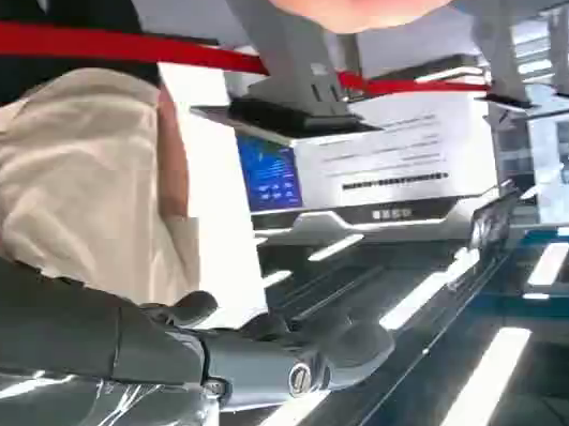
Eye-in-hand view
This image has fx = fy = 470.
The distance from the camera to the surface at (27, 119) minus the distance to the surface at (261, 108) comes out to -42.4 centimeters.
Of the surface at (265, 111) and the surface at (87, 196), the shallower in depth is the surface at (87, 196).
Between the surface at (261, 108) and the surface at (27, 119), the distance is 56.6 centimeters.
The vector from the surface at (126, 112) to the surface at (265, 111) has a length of 40.4 centimeters.
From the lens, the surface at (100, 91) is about 79.2 centimeters away.
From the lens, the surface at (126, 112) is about 82.2 centimeters away.
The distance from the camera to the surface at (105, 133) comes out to 78.9 centimeters.
